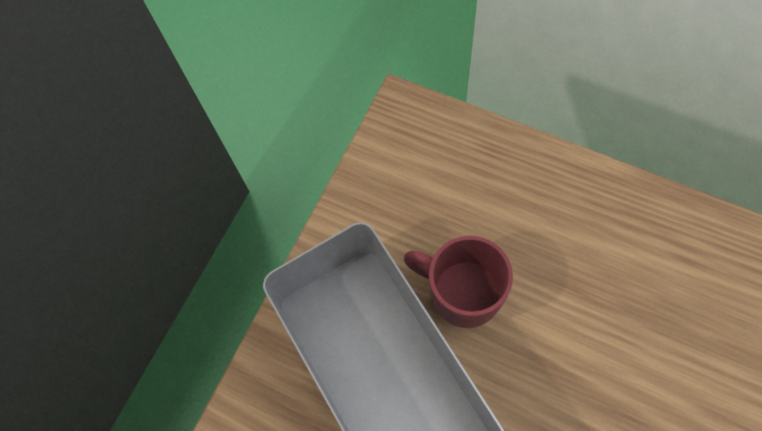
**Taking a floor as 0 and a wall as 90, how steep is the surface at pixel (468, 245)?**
around 88°

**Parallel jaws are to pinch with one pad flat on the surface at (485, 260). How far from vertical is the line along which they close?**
around 86°

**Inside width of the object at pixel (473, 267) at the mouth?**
around 0.065 meters

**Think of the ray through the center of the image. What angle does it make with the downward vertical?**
around 22°

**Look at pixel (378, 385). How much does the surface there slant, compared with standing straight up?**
around 90°

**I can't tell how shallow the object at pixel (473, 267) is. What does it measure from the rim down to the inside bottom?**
around 0.056 meters

